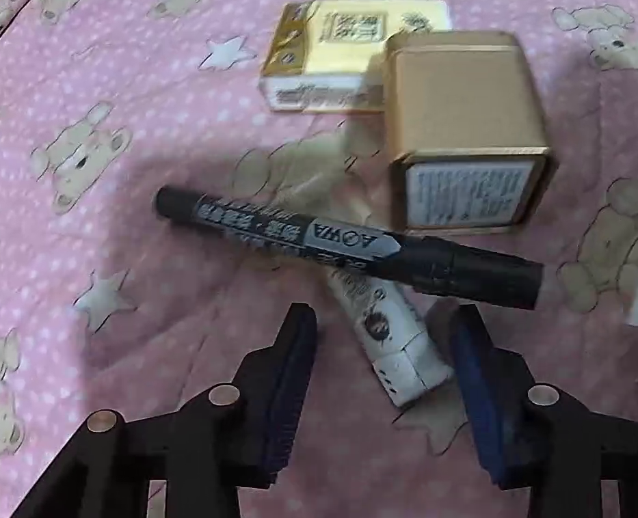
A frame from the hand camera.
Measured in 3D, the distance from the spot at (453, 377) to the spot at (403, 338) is 0.02 metres.
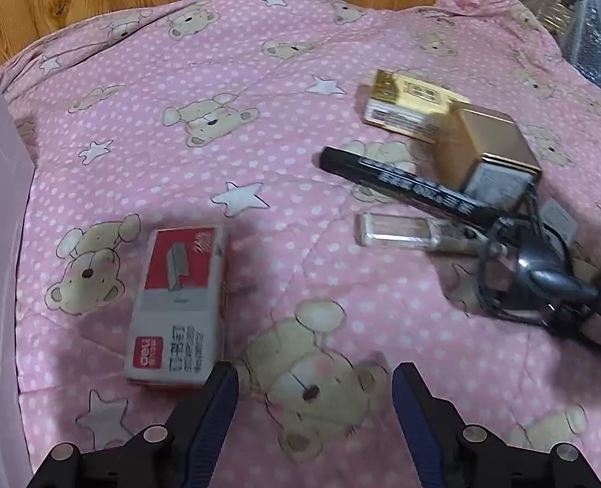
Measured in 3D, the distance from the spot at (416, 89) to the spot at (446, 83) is 0.09 metres.
